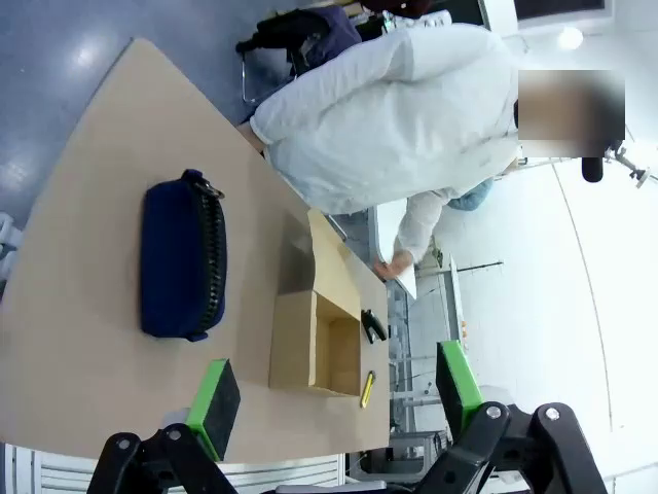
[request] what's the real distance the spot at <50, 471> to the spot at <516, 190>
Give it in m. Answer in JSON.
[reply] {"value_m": 5.2}
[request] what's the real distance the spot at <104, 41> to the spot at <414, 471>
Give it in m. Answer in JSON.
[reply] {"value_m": 3.3}
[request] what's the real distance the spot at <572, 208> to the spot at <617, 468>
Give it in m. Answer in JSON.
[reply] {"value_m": 3.2}
